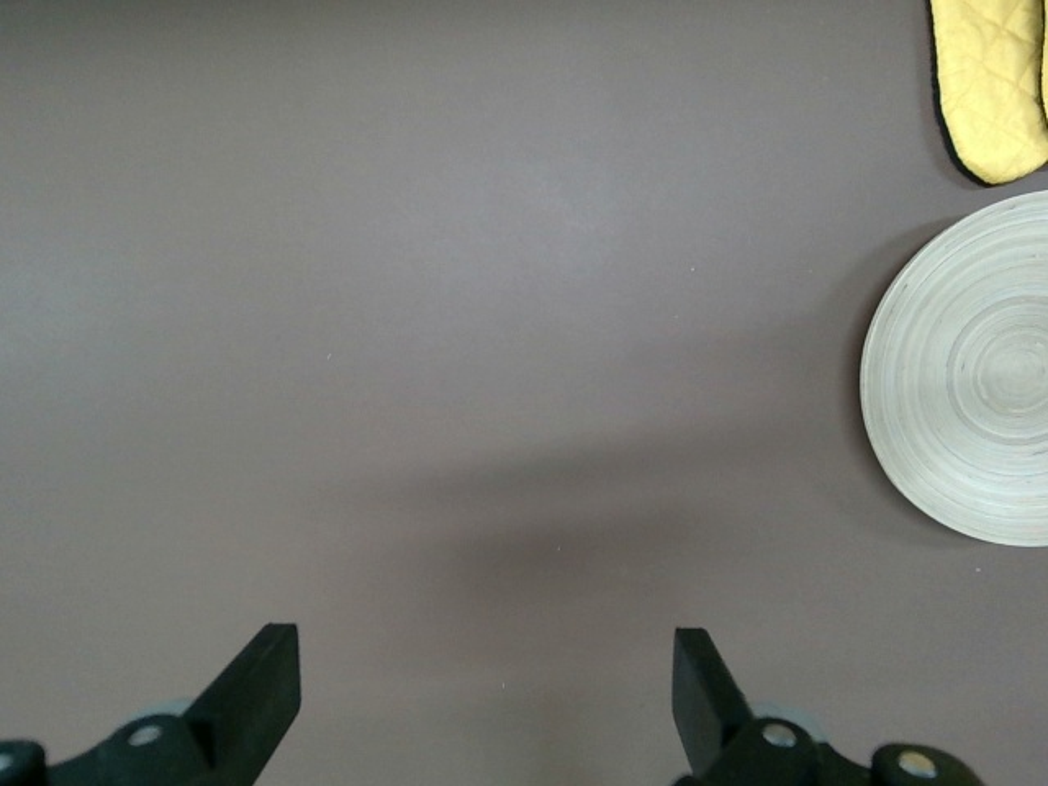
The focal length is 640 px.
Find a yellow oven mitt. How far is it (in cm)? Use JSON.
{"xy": [988, 40], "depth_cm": 51.8}
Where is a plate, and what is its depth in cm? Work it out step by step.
Location: (955, 352)
Edge pixels: (953, 226), (953, 528)
Size in the image = 528 - 226 = 302 px
Physical size ≈ 26.0 cm
Distance from the camera = focal length * physical size / size in the image = 640 * 26.0 / 302 = 55.1 cm
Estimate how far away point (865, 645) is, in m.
0.588
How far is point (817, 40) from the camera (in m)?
0.525
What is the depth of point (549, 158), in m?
0.546
